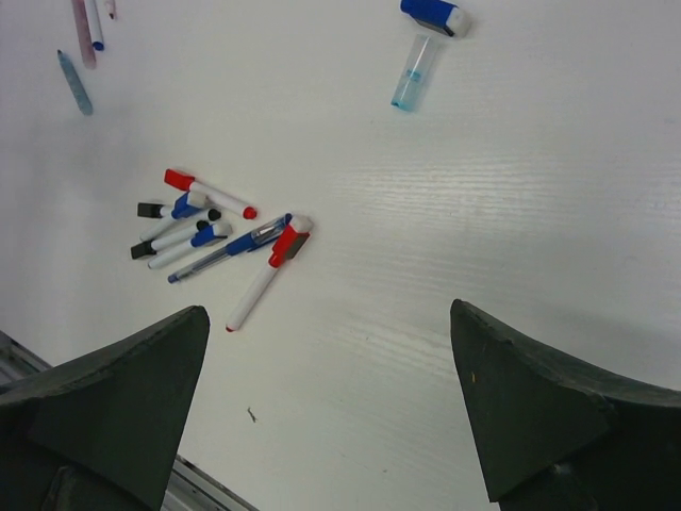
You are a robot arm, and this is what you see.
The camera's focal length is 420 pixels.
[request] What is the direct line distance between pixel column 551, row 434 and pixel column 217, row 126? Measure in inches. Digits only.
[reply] 12.4
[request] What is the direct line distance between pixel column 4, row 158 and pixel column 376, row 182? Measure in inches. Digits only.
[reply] 24.9
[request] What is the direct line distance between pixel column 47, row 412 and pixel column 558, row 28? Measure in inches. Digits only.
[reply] 9.0
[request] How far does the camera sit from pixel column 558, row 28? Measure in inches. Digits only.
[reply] 7.4
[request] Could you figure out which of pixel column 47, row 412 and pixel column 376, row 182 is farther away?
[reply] pixel column 376, row 182
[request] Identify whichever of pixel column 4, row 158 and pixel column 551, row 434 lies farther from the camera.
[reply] pixel column 4, row 158
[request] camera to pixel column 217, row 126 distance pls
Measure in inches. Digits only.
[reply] 12.9
